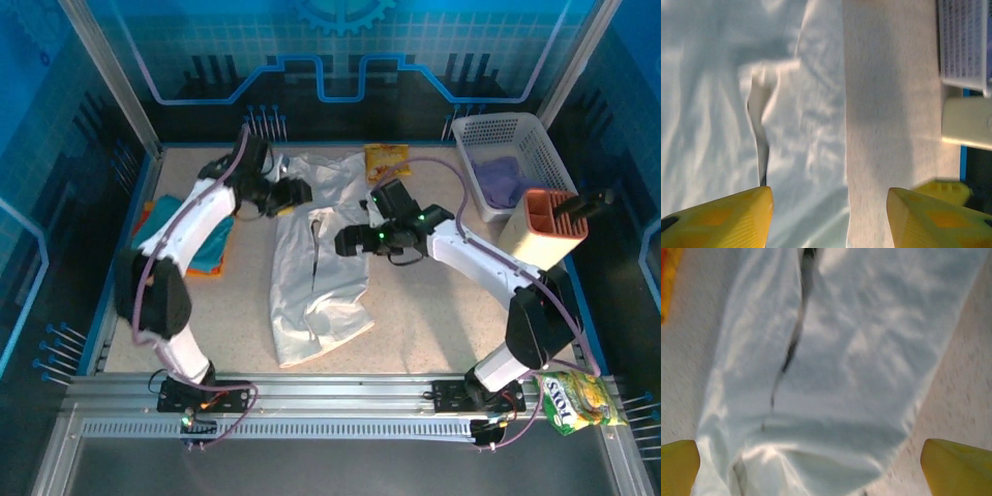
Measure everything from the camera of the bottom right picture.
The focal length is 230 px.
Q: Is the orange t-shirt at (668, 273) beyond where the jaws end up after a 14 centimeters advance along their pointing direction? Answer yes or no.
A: Yes
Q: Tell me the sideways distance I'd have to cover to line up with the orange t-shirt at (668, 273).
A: 21.2 centimeters to the left
